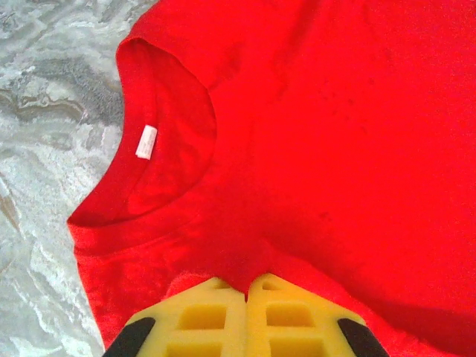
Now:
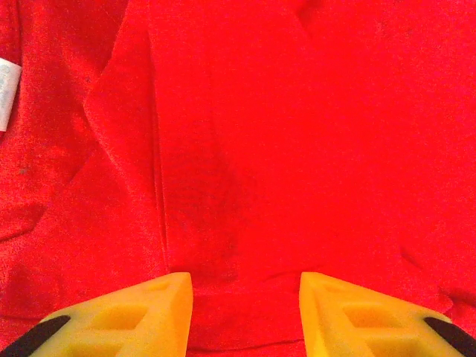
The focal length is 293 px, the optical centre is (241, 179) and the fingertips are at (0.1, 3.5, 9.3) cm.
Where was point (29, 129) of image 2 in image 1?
[161, 157]
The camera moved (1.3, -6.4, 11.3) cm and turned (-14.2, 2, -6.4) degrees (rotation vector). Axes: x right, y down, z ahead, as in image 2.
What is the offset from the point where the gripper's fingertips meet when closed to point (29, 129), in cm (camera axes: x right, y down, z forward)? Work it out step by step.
Same point in image 1: (161, 157)
Lens distortion: small
With the camera's turn undone = (161, 157) rotated by (14.2, -2, 6.4) degrees = (152, 70)
Parallax in x = 152 - 29 = 123 px
Pixels from centre = 152 - 241 = -89 px
Depth = (focal length · move right - pixels from centre · move ahead) / parallax = (293 · 1.3 - (-89) · 11.3) / 123 = (380.9 - (-1005.7)) / 123 = 1386.6 / 123 = 11.3 cm
Right of the camera = (x - centre x) · depth / focal length = (29 - 241) · 11.3 / 293 = -8.2 cm
Down from the camera = (y - centre y) · depth / focal length = (129 - 179) · 11.3 / 293 = -1.9 cm
Offset = (right, down, depth) - fingertips = (-8.2, -1.9, 11.3) - (0.1, 3.5, 9.3) = (-8.3, -5.4, 2.0) cm
Between the fingers? no
